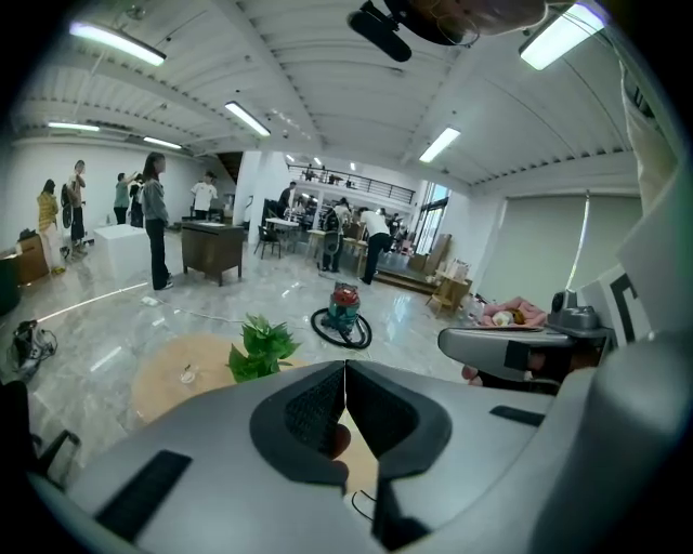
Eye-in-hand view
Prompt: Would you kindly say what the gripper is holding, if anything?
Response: It doesn't appear to be holding anything.

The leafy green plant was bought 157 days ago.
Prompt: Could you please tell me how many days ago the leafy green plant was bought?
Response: 157 days ago

Prompt: Distance from camera to the vacuum cleaner at (343, 307): does it exceed 9 ft? Write 1 for yes and 0 for no.
Response: 0

Prompt: The surface at (421, 201) is less than 30 ft from camera, true? Write 1 for yes and 0 for no.
Response: 1

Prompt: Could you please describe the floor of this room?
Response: The floor is shiny and pale, with a marble-like pattern.

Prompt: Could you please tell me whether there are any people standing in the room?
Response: Yes, several people are standing in the room.

